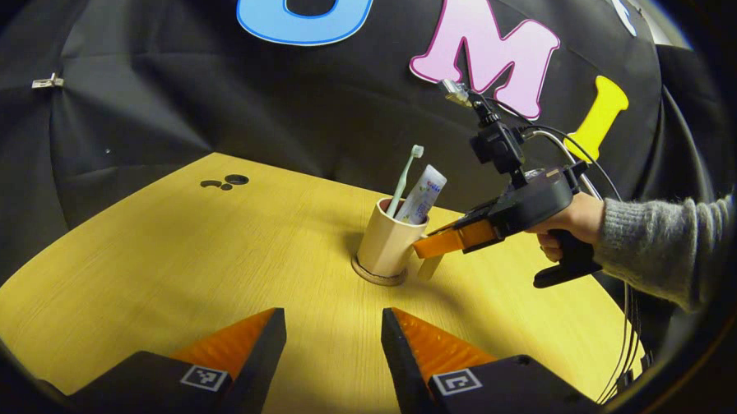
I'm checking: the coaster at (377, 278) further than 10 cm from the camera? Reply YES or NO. YES.
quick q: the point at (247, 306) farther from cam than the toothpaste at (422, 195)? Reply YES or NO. NO.
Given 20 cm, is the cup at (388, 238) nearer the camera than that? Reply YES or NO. NO.
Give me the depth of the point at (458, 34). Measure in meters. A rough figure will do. Roughly 0.42 m.
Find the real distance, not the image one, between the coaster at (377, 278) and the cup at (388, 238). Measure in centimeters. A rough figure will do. Roughly 7 cm.
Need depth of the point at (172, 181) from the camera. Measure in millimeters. Roughly 423 mm.
